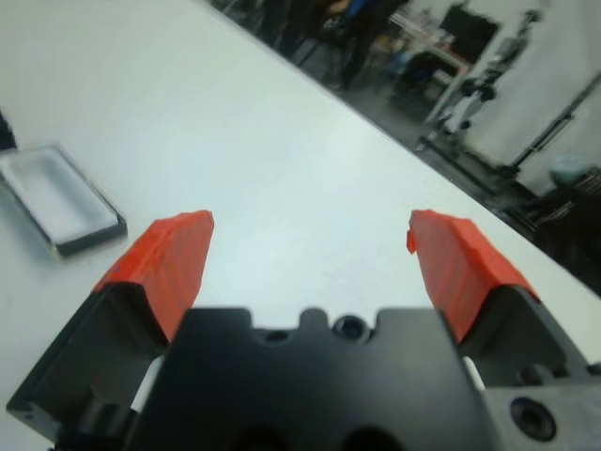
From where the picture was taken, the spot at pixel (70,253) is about 0.2 metres away.
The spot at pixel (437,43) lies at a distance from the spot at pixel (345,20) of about 0.7 metres.
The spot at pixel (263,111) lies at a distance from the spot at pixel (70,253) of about 0.4 metres.
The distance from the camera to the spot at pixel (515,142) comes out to 1.9 metres.
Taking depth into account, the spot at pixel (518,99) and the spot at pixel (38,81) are 2.3 metres apart.
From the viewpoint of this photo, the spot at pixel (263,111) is 0.5 metres away.
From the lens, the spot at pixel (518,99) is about 1.8 metres away.
